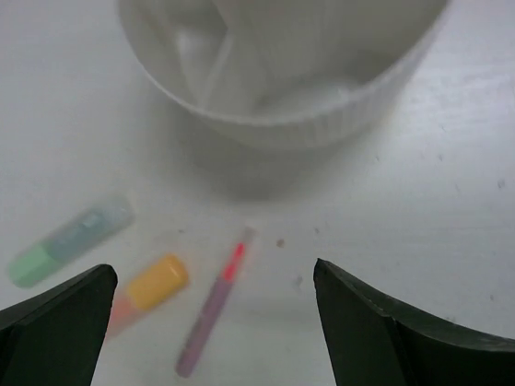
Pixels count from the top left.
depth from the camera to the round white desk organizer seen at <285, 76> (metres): 0.208
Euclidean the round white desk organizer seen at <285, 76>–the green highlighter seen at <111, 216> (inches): 6.1
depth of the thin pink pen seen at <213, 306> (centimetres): 24.7
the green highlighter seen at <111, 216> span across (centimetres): 2.5
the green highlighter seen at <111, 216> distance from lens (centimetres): 26.6
